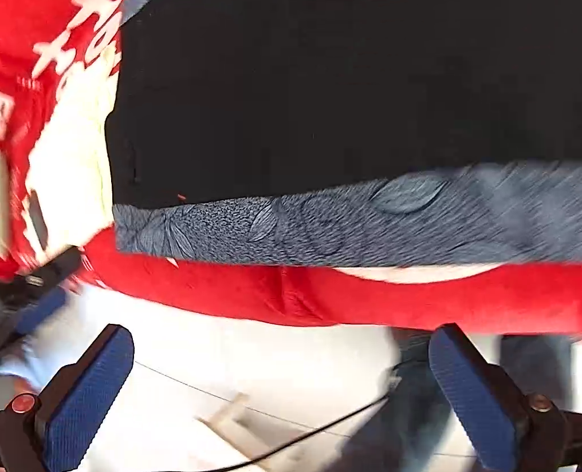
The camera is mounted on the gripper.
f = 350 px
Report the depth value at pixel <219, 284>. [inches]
The depth is 14.1 inches.
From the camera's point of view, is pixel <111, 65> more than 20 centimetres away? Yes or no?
yes
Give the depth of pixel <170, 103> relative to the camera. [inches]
Somewhere near 13.2 inches.
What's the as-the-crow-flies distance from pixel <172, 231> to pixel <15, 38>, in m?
Around 0.628 metres, point to point.
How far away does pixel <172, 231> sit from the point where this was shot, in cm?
The camera is 34.6 centimetres from pixel <172, 231>.
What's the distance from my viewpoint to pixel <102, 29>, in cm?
It's 47.3 centimetres away.
